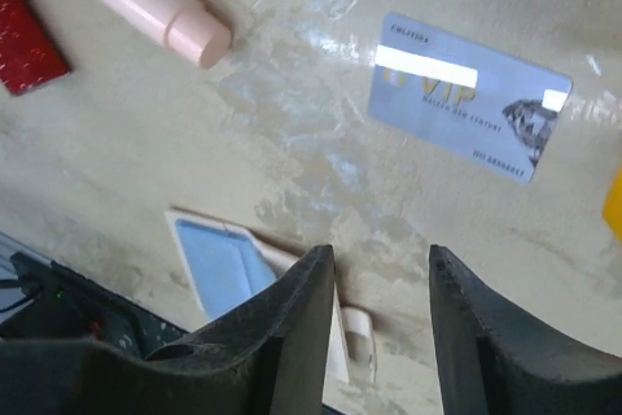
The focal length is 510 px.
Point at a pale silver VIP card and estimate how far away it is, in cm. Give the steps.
Pixel: (474, 100)
Opposite edges: (376, 59), (551, 132)
Span in pixels = sqrt((551 - 376)^2 + (132 - 59)^2) = 190 px
Real span ≈ 8.5 cm
Distance from the camera = focal length * real span / span in pixels = 510 * 8.5 / 190 = 22.8 cm
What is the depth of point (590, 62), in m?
0.192
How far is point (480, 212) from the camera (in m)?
0.251
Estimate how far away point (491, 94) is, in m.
0.217
